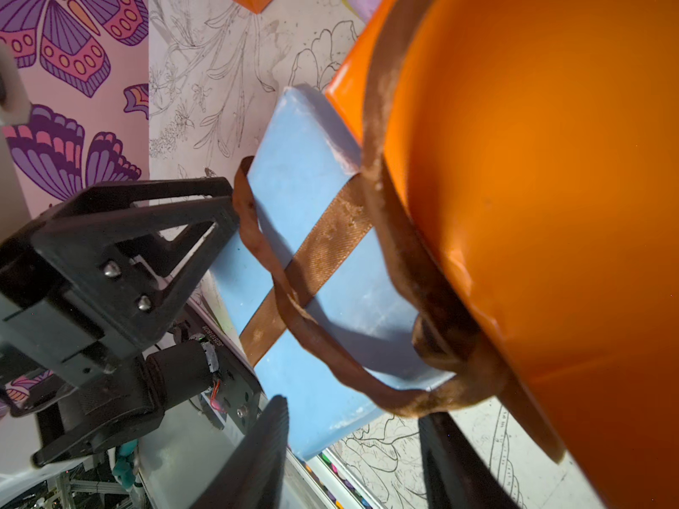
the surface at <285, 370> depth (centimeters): 15.5
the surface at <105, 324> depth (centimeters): 13.7
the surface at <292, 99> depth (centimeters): 12.7
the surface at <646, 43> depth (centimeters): 3.6
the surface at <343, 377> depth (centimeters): 12.1
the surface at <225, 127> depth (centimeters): 30.7
